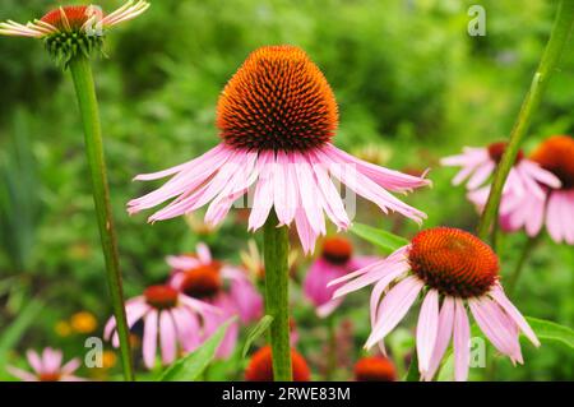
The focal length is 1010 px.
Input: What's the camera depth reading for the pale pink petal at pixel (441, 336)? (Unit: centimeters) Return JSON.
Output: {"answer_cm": 27.7}
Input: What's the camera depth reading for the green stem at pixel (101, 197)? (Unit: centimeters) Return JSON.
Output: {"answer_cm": 30.5}
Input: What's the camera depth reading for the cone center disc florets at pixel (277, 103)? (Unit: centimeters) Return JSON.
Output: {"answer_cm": 32.1}
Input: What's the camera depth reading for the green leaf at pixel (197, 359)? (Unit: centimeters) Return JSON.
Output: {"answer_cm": 32.3}
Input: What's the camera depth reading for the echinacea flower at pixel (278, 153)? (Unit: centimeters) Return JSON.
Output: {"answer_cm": 31.0}
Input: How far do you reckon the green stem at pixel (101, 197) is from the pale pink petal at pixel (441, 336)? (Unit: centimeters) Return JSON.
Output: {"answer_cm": 10.9}
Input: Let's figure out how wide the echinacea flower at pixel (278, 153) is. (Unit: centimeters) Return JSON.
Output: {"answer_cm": 8.9}
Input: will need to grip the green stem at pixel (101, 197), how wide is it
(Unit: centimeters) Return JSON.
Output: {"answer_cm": 0.5}
